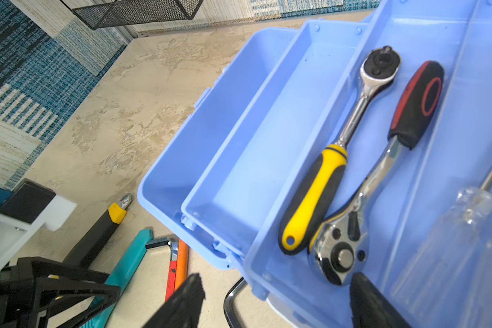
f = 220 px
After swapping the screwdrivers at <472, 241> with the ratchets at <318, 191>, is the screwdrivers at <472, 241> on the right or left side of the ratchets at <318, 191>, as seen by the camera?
Left.
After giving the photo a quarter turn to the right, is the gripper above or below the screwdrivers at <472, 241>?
Above.
